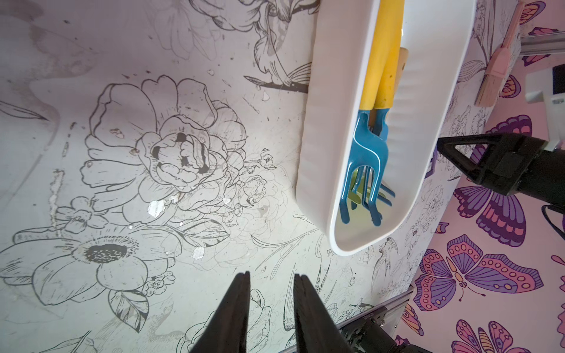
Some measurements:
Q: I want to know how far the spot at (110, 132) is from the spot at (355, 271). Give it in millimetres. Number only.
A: 410
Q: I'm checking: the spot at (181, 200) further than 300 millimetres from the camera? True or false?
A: False.
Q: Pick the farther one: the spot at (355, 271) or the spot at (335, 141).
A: spot at (355, 271)
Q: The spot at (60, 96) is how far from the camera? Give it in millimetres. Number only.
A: 107
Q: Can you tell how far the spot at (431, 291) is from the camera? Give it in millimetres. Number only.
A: 621
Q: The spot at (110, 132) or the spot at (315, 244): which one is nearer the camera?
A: spot at (110, 132)
